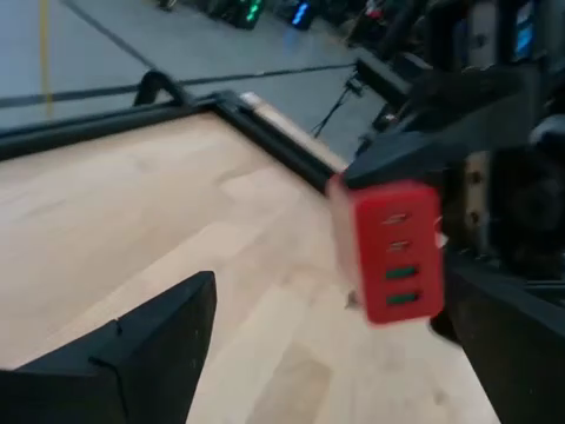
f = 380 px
In the real scene, the surface at [18, 40] and the surface at [167, 68] are separated by 89 cm, point to point.
Relative to the camera, the surface at [439, 112] sits at a depth of 17 cm.
The surface at [52, 131] lies at roughly 38 cm from the camera.
The difference in camera distance, the surface at [18, 40] minus the surface at [227, 324], is 174 cm.
The surface at [167, 68] has a depth from the camera of 271 cm.
The surface at [227, 324] and the surface at [514, 370] sit about 28 cm from each other.
The distance from the surface at [439, 112] to the surface at [184, 382] is 15 cm.
